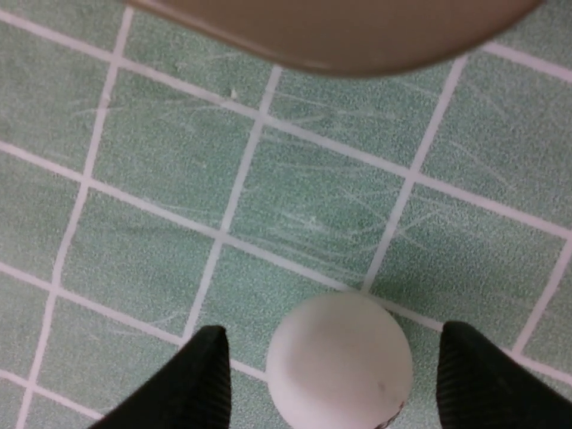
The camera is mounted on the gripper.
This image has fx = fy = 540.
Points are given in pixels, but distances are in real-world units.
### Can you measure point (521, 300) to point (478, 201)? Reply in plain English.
Around 3.2 centimeters.

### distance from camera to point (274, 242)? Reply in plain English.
Roughly 16.9 centimeters from the viewpoint.

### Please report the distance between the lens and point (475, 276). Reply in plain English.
Depth: 15.7 centimeters.

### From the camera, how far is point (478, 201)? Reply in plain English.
15.4 centimeters.

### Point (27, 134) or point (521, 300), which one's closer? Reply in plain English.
I'd say point (521, 300).

